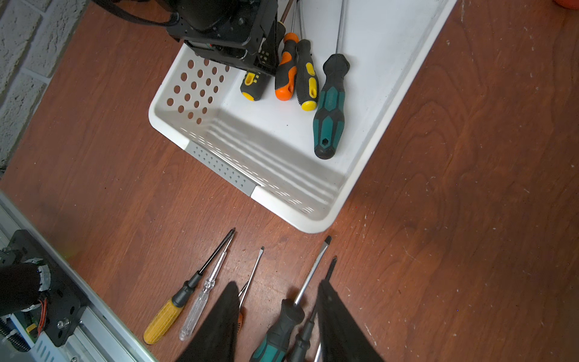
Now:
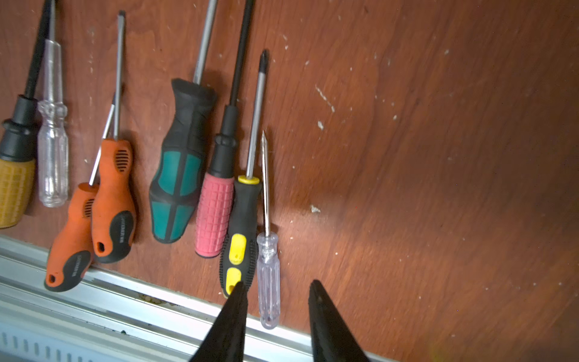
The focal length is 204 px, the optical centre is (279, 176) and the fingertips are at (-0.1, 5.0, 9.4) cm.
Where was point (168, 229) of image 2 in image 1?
out of view
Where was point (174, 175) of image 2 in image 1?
[269, 361]
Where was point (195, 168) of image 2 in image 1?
[281, 357]
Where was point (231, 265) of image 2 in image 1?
out of view
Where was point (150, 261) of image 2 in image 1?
out of view
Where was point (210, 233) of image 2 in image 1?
out of view
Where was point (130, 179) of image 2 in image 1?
[233, 338]
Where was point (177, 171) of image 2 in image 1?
[272, 359]
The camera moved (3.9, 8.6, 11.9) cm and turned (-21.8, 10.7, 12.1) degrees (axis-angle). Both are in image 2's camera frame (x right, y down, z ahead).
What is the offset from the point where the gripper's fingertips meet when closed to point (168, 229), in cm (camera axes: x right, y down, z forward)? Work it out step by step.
In image 1: out of view, so can't triangulate
Depth: about 13.2 cm
Right of the camera: about -7.2 cm
Down from the camera: about 3.2 cm
From the fingertips = (right, down, depth) - fingertips = (-7.2, 3.2, 13.2) - (-0.1, 5.0, 9.4) = (-7.1, -1.8, 3.8) cm
Would closing now pinch that exact spot? no
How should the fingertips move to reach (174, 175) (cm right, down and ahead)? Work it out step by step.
In image 1: (269, 361)
Lens distortion: small
Without the rotation = (269, 361) rotated by (21.8, -10.7, -12.1) degrees = (261, 255)
Parallax in x = 261 - 174 = 87 px
Pixels from centre = 261 - 279 = -18 px
Depth = (focal length * move right - pixels from centre * move ahead) / parallax = (204 * 3.9 - (-18) * 11.9) / 87 = (795.6 - (-214.2)) / 87 = 1009.8 / 87 = 11.6 cm
Right of the camera = (x - centre x) * depth / focal length = (174 - 279) * 11.6 / 204 = -6.0 cm
Down from the camera = (y - centre y) * depth / focal length = (175 - 176) * 11.6 / 204 = -0.1 cm
From the fingertips = (right, down, depth) - fingertips = (-6.0, -0.1, 11.6) - (-0.1, 5.0, 9.4) = (-5.9, -5.1, 2.2) cm
Would closing now pinch that exact spot? no
